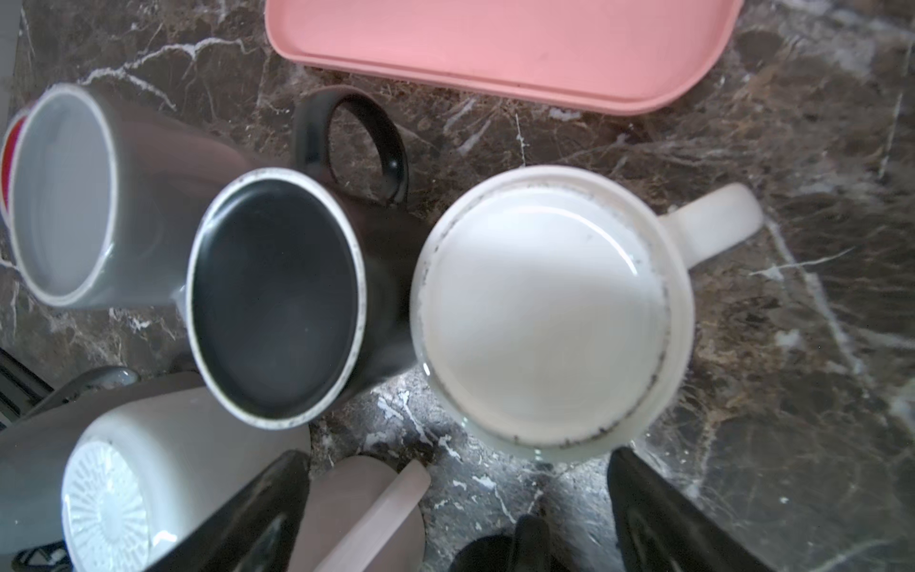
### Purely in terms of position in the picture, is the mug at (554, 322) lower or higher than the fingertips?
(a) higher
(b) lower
a

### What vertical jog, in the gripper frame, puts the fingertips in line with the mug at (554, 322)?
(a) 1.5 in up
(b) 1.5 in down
a

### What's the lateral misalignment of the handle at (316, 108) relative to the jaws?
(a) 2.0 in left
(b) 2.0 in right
a

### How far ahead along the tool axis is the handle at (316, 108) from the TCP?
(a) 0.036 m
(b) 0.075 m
b

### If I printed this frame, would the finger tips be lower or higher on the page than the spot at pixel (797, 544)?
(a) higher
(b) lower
a

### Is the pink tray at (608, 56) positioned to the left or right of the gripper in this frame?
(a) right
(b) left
a

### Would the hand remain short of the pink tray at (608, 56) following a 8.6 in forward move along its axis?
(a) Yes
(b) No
b

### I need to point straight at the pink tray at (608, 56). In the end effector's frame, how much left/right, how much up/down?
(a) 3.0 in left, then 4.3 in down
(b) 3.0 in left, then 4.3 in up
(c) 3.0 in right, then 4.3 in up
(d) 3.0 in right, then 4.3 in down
c

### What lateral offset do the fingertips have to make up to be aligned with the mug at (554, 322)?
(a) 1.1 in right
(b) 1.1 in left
a

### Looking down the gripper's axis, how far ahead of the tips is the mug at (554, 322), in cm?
1.5 cm

